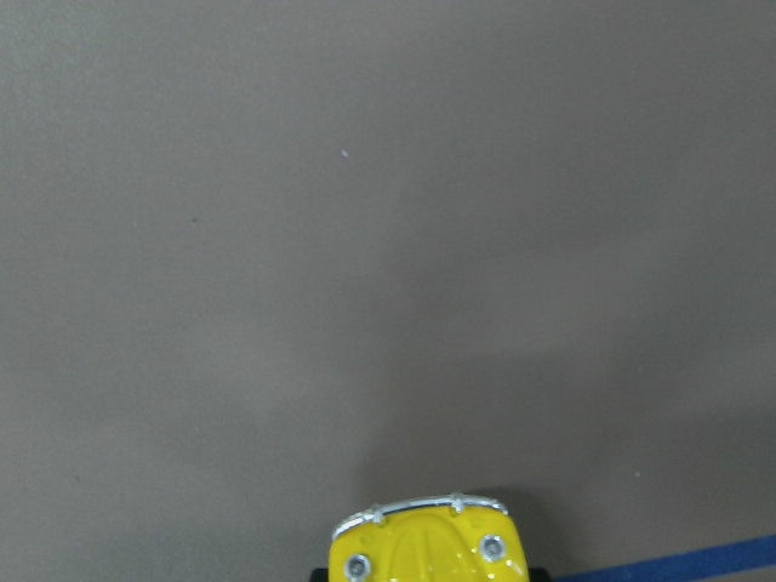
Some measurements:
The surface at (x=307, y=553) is 0.0 cm above the table.
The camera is 15.7 cm above the table.
